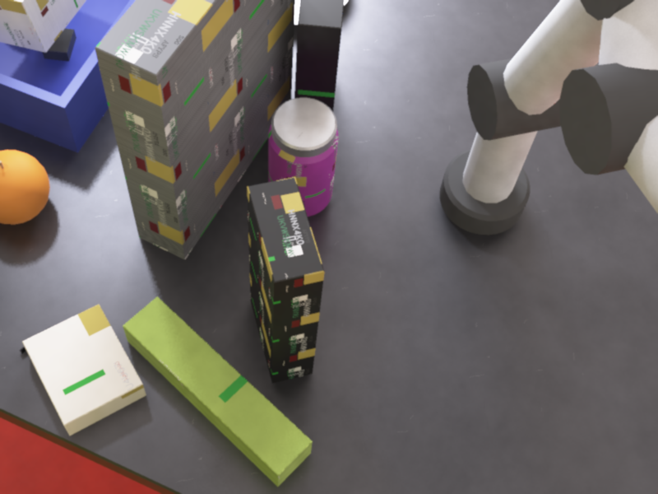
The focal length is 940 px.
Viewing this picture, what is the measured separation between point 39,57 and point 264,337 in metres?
0.430

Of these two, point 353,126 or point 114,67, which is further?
point 353,126

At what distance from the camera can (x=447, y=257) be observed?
0.934m

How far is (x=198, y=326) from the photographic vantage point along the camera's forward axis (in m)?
0.881

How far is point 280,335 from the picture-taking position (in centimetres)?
76.8

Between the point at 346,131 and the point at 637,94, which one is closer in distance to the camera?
the point at 637,94

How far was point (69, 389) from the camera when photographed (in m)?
0.814

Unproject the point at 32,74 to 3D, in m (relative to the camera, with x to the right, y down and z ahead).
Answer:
(-0.321, -0.186, 1.012)

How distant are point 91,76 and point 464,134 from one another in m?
0.394

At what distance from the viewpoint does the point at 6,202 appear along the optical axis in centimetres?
87.4

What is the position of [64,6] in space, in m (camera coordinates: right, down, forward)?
(-0.270, -0.246, 0.956)

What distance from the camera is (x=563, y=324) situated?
2.970ft

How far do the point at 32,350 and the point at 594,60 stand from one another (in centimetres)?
53.1

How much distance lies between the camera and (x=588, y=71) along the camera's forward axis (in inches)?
22.21

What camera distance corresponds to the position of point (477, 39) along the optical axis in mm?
1079

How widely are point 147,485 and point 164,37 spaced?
15.40 inches

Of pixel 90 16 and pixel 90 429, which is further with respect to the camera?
pixel 90 16
